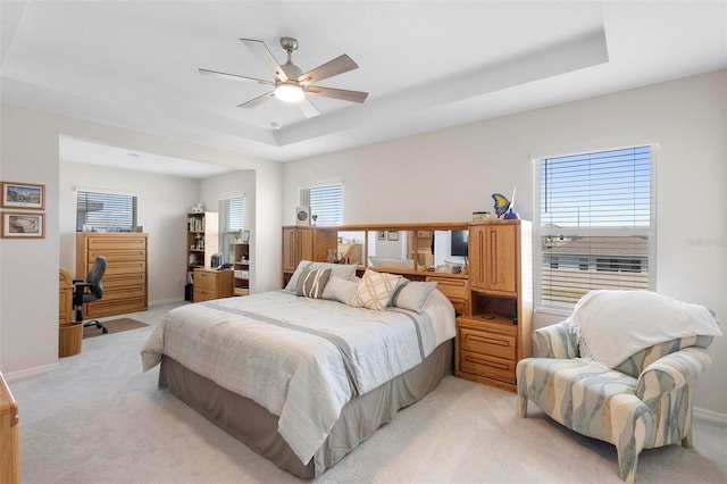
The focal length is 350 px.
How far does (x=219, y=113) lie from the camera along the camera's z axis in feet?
13.2

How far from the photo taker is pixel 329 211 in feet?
17.1

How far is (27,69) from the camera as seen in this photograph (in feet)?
9.41

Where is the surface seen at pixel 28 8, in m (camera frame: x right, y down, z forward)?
(-2.13, -1.49, 2.20)

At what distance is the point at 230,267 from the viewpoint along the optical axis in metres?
6.45

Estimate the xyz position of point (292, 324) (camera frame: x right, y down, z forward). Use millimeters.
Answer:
(-544, 631, 2645)

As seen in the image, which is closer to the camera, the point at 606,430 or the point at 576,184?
the point at 606,430

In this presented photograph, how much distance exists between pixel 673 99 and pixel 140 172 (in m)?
7.70

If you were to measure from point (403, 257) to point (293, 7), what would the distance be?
106 inches

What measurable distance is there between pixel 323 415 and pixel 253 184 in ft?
13.8

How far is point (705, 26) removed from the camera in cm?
205

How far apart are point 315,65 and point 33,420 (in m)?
3.46

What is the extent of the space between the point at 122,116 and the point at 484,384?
4.47m

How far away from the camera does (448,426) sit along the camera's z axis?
2496 millimetres

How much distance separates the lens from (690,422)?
220cm

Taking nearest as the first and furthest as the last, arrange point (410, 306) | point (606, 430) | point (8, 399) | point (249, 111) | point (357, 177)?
point (8, 399) → point (606, 430) → point (410, 306) → point (249, 111) → point (357, 177)

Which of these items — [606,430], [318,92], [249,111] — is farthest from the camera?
[249,111]

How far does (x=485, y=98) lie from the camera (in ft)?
10.2

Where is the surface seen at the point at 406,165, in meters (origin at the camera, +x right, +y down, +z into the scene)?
(0.53, -0.95, 4.30)

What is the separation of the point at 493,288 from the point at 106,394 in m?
3.54

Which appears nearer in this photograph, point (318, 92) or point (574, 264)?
point (318, 92)

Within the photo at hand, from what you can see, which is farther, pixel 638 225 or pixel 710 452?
pixel 638 225

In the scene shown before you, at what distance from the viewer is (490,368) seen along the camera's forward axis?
126 inches
